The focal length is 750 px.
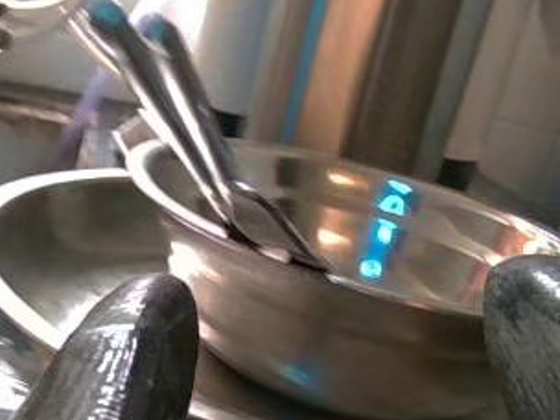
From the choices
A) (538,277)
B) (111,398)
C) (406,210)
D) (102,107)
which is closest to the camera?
(111,398)

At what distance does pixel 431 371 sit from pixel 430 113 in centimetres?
23.2

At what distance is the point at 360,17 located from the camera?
1.223ft

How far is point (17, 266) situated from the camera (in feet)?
0.664

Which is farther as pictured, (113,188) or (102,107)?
(102,107)

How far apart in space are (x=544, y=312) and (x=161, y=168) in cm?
16.1

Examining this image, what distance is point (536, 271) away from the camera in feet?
0.295

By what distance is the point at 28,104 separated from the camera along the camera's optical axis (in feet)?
1.791

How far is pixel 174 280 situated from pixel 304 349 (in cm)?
8.9

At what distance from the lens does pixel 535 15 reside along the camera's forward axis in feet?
1.688

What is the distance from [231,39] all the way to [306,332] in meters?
0.322

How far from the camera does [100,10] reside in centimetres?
16.4

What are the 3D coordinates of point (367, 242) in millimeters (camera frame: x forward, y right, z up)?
(249, 29, -11)

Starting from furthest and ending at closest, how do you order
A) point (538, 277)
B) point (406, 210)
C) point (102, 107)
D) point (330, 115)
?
point (102, 107) > point (330, 115) > point (406, 210) > point (538, 277)

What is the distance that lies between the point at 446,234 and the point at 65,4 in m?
0.273

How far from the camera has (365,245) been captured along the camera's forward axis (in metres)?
0.248

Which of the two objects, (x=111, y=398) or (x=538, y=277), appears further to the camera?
(x=538, y=277)

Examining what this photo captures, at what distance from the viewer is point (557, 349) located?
0.079m

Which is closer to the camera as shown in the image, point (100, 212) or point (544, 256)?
point (544, 256)

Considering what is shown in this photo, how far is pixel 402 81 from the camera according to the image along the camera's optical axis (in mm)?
381

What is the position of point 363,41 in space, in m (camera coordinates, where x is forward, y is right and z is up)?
(0.374, 0.040, 0.082)

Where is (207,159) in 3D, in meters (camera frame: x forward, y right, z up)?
(0.175, -0.017, 0.012)

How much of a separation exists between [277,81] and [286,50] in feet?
0.053
